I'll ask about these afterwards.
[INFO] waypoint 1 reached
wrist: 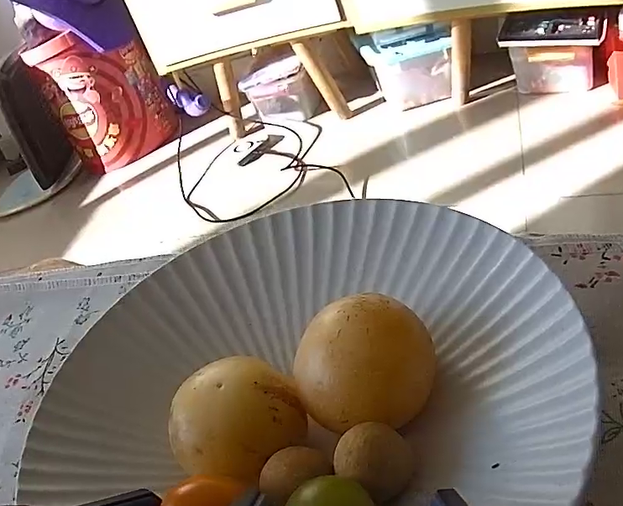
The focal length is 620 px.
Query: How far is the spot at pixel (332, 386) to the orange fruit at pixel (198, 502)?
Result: I'd say 57 millimeters.
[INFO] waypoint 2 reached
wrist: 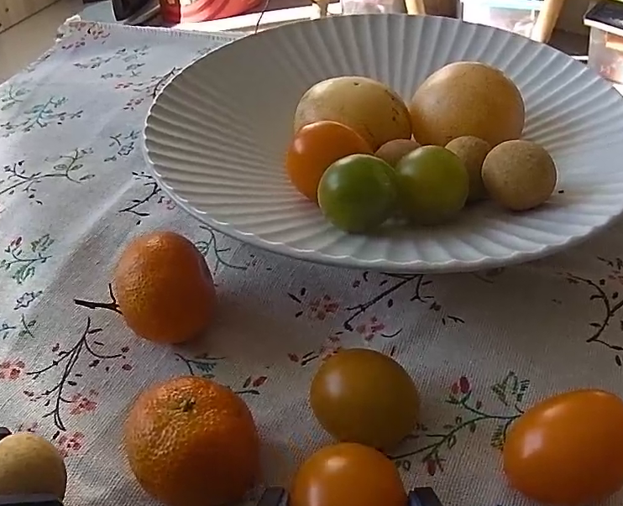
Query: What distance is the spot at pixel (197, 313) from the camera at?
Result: Its depth is about 202 millimeters.
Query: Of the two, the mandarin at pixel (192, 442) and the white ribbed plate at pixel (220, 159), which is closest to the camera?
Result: Pretty sure it's the mandarin.
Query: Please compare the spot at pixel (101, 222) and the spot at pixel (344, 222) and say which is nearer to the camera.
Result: The spot at pixel (344, 222), I think.
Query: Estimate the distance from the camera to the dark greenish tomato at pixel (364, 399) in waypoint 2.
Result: Looks like 167 millimeters.
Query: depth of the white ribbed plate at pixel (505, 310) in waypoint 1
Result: Around 211 millimeters.
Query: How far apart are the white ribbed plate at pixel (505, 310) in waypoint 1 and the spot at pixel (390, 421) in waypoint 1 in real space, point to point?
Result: I'd say 57 millimeters.
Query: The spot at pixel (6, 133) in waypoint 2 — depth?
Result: Approximately 345 millimeters.
